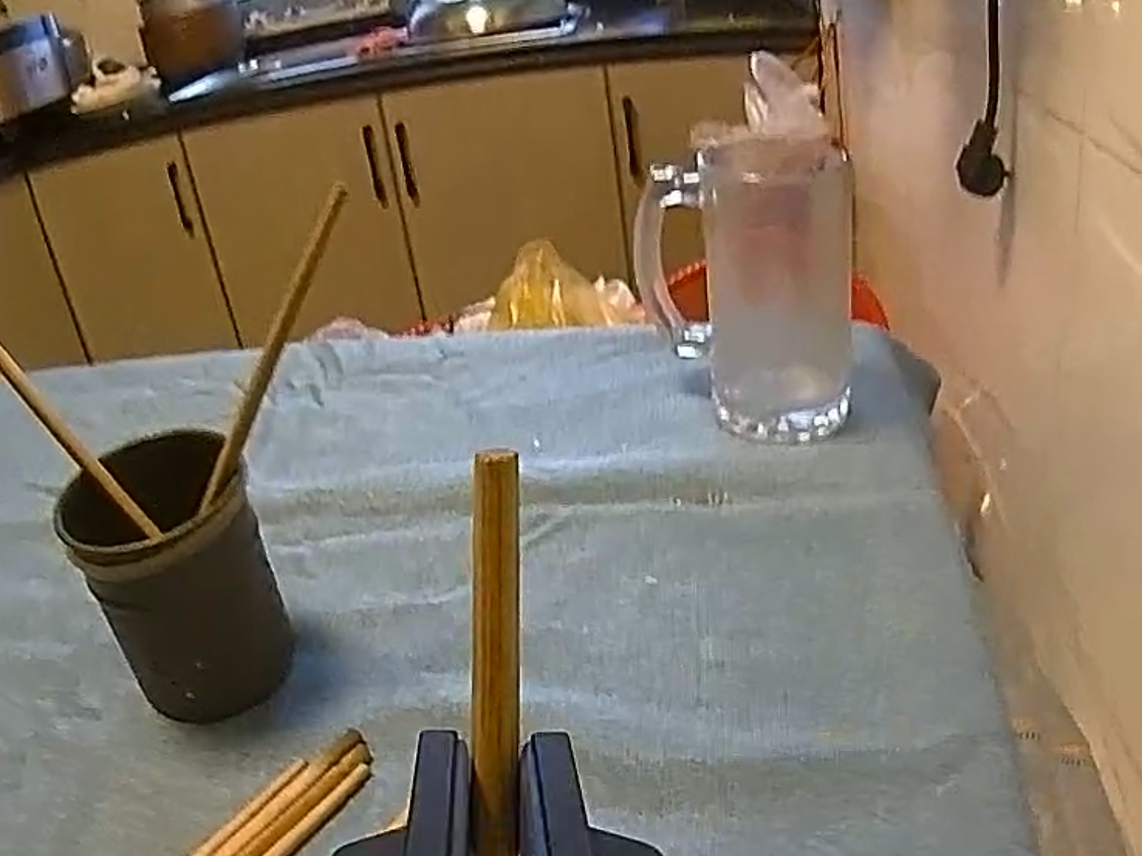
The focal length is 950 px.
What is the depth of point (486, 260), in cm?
156.4
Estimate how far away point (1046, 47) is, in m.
0.461
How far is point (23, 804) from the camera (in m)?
0.360
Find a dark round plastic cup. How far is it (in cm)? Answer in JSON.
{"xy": [197, 613], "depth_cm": 35.7}
